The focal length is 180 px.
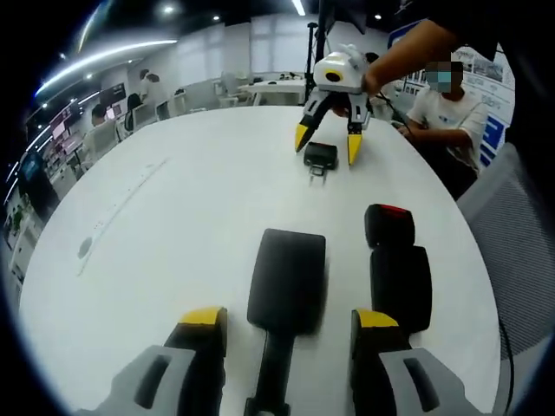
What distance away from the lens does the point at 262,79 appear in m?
3.330

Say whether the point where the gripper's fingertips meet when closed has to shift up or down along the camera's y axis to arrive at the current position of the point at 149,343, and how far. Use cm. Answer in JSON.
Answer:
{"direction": "down", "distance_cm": 4.0}

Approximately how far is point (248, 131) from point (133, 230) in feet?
1.082

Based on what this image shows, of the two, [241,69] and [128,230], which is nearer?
[128,230]

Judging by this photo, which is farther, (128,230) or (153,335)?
(128,230)

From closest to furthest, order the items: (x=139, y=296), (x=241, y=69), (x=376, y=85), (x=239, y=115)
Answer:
(x=139, y=296) < (x=376, y=85) < (x=239, y=115) < (x=241, y=69)

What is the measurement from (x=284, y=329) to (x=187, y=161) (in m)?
0.318

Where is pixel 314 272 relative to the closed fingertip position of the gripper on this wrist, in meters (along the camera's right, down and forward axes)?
(0.017, -0.025, 0.006)

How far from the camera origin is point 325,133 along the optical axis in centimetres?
38.3

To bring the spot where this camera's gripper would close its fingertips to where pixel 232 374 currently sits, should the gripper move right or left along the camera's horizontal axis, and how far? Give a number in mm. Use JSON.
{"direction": "left", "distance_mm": 39}

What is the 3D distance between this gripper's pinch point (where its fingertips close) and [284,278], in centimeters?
2.3

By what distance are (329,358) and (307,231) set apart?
11.8 cm

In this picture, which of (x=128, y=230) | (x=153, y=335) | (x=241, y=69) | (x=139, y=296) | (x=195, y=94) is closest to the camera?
(x=153, y=335)

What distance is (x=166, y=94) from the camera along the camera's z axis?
103.28 inches

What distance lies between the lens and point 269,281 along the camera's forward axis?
116 millimetres

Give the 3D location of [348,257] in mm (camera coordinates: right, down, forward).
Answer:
(58, 31, 161)

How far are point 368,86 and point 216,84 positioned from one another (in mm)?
3656

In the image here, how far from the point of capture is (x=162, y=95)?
2.521 meters

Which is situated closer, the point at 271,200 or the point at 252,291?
the point at 252,291

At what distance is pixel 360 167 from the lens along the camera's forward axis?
0.909ft

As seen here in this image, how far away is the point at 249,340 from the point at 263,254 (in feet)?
0.213

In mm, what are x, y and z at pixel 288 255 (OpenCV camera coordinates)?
(2, 22, 128)

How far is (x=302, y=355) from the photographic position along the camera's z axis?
0.104 m

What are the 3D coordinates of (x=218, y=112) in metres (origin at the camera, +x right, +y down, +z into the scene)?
(-0.258, -0.437, 0.589)

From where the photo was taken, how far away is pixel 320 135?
0.371 metres

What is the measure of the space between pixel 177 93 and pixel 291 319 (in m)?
4.409

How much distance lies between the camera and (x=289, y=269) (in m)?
0.122
